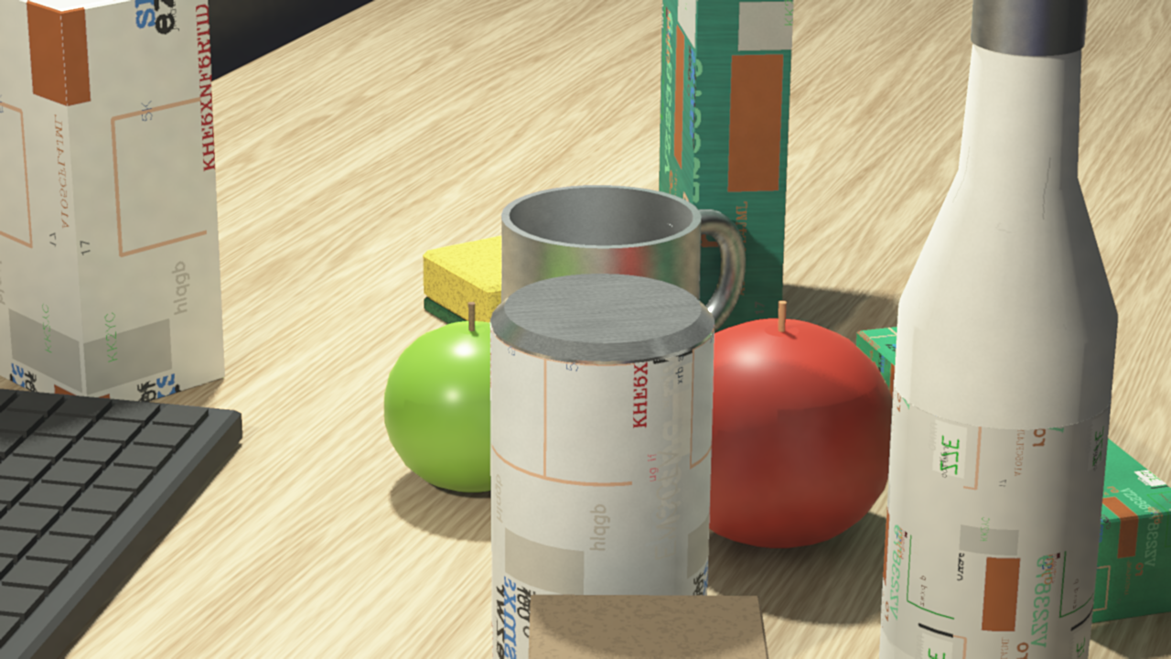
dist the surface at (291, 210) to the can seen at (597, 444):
0.515 m
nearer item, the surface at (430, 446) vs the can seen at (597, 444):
the can seen at (597, 444)
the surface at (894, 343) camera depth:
0.954 m
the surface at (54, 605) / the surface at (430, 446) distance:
0.150 m
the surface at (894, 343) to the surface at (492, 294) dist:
0.176 m
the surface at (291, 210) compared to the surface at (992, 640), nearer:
the surface at (992, 640)
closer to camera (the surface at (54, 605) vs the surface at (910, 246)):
the surface at (54, 605)
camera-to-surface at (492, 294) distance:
1.037 m
